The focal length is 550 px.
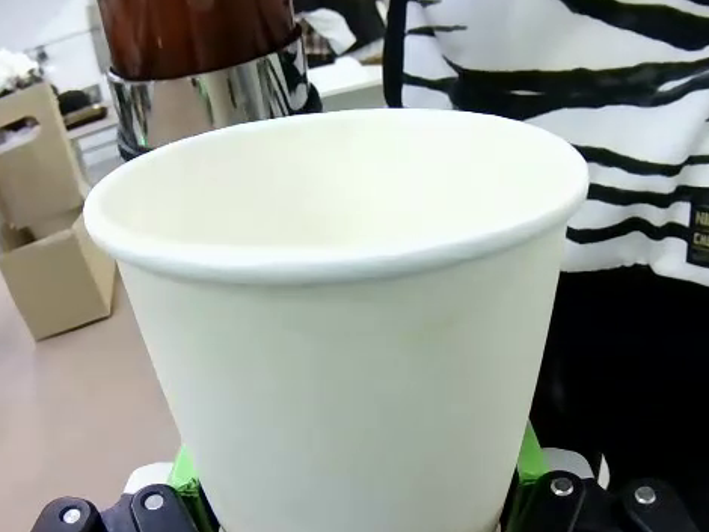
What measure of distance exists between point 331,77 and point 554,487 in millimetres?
1722

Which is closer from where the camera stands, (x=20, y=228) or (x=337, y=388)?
(x=337, y=388)

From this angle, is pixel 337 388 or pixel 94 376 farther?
pixel 94 376

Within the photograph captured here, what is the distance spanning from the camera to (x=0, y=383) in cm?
40.5

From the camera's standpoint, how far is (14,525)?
0.260 m

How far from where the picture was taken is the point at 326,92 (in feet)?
4.898

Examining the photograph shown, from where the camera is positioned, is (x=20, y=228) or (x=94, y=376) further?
(x=20, y=228)

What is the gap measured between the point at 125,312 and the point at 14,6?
6234 millimetres

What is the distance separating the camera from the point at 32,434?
338 mm

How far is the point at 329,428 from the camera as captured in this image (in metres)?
0.076

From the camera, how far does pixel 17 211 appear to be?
1.598 ft

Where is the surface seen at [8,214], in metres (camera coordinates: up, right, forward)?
(0.054, -0.352, 0.482)

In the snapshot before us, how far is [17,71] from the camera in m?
1.847

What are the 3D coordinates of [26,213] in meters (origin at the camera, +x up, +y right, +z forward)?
(0.055, -0.335, 0.492)

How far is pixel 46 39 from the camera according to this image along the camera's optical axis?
16.603ft

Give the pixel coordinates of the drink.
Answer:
(199,11)

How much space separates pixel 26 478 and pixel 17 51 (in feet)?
20.686
